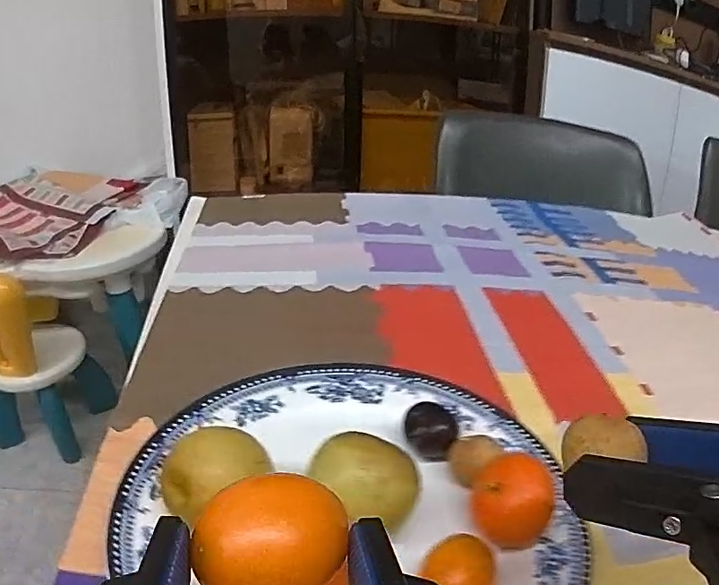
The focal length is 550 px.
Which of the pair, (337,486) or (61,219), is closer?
(337,486)

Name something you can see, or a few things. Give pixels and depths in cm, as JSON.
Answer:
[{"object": "blue-patterned plate", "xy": [455, 401], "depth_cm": 30.6}]

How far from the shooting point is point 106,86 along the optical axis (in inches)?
55.18

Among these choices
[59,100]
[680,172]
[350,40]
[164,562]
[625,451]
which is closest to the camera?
[164,562]

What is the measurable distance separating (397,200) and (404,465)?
0.485 meters

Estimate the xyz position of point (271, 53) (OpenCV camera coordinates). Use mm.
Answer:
(-192, -599, 1266)

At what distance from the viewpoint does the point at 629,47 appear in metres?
1.466

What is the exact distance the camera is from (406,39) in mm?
1296

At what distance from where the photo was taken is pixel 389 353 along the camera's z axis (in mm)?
368

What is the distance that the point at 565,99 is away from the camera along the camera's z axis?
115.9cm

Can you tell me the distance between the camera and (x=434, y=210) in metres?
0.641

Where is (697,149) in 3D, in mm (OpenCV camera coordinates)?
(900, -415, 1233)

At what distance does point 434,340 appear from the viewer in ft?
1.268

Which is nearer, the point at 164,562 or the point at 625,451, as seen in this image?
the point at 164,562

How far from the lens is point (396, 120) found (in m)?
1.257

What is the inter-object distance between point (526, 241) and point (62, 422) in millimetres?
1120

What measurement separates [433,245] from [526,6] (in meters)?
0.965

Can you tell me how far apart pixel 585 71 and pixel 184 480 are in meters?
1.256
